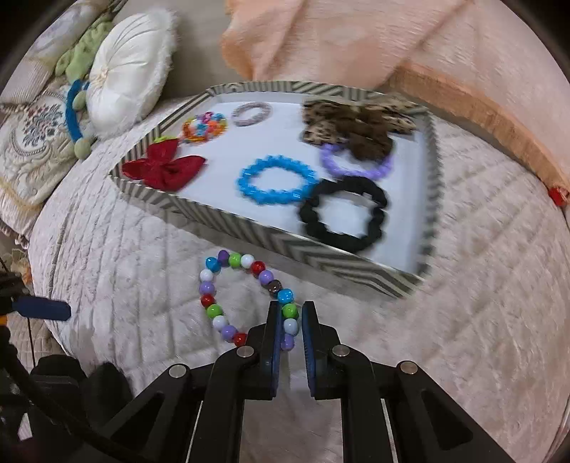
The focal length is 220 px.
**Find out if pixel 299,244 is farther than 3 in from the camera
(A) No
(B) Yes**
(B) Yes

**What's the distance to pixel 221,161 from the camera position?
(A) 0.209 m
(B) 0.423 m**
(A) 0.209 m

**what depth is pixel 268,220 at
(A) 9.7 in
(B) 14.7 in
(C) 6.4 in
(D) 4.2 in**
(C) 6.4 in

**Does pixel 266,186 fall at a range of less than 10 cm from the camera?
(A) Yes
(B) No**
(B) No

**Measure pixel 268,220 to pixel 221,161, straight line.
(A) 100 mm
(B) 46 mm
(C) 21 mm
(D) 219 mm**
(A) 100 mm

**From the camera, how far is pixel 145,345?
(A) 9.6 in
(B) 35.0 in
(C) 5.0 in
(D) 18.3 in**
(C) 5.0 in

